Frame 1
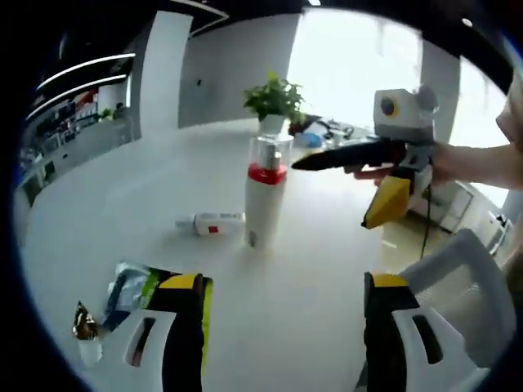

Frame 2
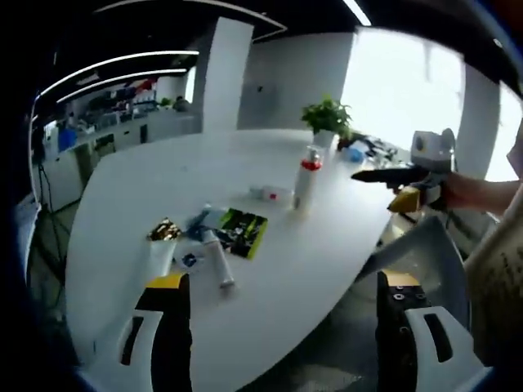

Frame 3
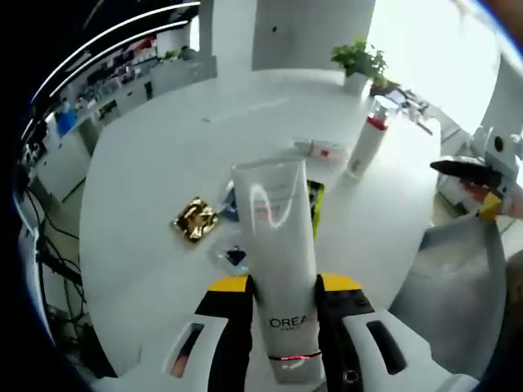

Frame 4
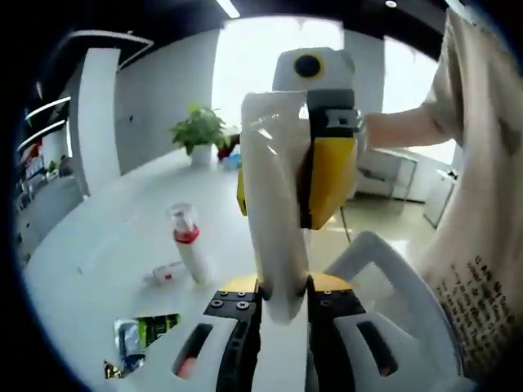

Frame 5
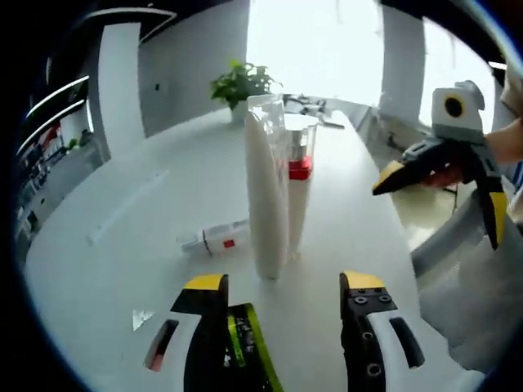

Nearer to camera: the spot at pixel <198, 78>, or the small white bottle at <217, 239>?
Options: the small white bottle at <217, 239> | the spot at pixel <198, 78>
the small white bottle at <217, 239>
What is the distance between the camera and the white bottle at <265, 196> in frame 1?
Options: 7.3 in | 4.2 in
7.3 in
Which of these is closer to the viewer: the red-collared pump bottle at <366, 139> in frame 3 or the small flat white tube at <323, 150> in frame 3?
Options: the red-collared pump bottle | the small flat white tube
the red-collared pump bottle
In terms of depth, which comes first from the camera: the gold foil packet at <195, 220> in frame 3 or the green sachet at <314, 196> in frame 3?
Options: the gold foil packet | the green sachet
the gold foil packet
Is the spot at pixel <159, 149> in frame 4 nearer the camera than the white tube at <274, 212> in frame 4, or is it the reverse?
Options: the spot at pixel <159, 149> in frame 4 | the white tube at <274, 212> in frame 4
the white tube at <274, 212> in frame 4
